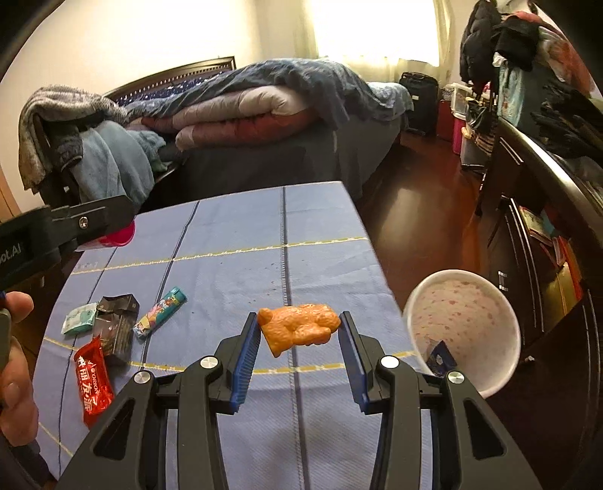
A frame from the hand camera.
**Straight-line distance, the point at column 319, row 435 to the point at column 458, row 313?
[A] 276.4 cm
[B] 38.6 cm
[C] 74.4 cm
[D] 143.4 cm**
[B]

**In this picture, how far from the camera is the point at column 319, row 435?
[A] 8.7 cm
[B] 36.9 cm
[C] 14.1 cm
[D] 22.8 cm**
[C]

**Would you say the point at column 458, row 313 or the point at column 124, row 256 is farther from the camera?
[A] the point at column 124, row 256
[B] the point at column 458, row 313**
[B]

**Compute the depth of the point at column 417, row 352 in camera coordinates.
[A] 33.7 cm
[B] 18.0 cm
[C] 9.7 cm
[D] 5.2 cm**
[B]

